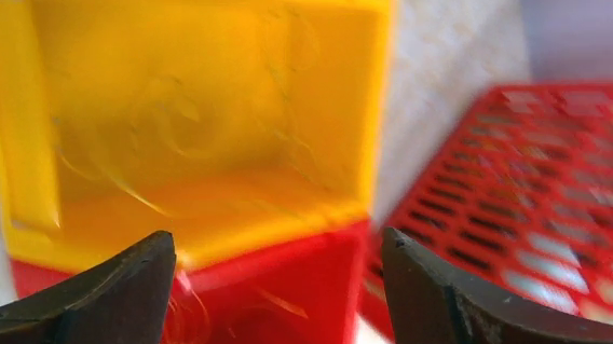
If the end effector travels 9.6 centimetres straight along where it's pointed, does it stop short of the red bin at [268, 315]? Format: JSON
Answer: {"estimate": false}
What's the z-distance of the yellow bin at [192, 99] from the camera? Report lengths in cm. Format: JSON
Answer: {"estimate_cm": 24.1}
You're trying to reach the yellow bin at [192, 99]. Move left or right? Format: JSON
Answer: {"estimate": "left"}
